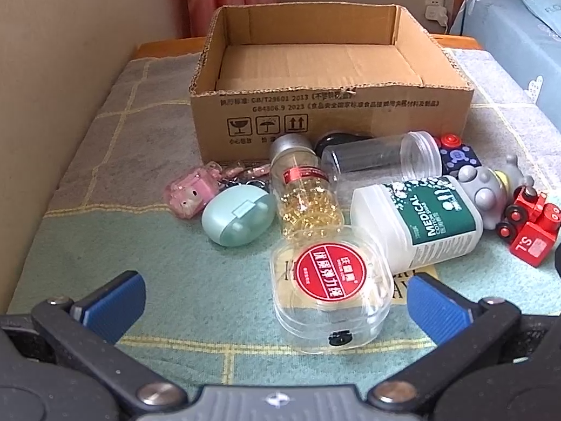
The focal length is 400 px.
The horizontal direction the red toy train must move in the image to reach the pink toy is left.
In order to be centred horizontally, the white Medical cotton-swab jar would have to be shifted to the left.
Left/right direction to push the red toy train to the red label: left.
